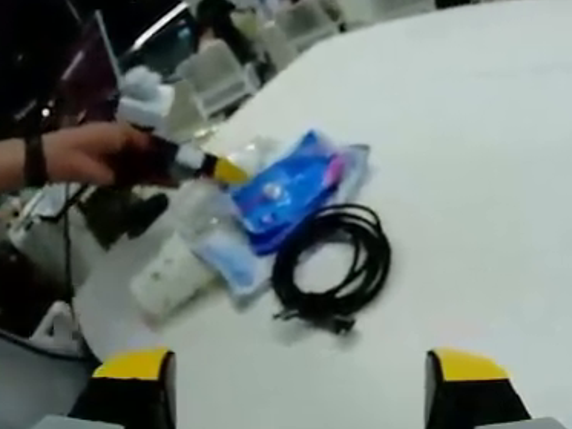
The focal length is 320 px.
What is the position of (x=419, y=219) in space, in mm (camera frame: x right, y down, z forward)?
(116, 5, 267)

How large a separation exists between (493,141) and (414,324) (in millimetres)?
219

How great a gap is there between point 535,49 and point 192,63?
2.498m

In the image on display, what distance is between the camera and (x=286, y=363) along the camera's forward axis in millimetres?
223

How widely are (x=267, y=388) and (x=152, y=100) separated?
0.327m

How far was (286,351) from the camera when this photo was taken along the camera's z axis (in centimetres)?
23.1

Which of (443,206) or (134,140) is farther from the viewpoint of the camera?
(134,140)

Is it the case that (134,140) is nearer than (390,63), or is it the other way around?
(134,140)

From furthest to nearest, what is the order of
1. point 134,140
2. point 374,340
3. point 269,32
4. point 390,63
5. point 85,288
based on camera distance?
point 269,32
point 390,63
point 85,288
point 134,140
point 374,340

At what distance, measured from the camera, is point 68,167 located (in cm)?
28.7

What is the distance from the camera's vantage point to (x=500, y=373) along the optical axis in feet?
0.248

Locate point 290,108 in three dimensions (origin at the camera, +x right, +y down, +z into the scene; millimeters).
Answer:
(9, -218, 642)

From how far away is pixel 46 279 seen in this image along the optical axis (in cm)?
136.8

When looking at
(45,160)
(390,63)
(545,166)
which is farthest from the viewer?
(390,63)

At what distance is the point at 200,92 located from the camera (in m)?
2.498

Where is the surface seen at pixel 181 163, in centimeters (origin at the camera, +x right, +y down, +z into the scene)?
(-11.9, -5.9, 35.6)

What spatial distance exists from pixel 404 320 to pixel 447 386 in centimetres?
13.5

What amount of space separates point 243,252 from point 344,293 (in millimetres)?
126

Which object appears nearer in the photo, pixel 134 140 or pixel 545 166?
pixel 545 166

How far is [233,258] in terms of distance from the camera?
323 mm

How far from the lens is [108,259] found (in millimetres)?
517

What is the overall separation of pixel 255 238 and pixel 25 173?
0.266 m

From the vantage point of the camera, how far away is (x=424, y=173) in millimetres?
307
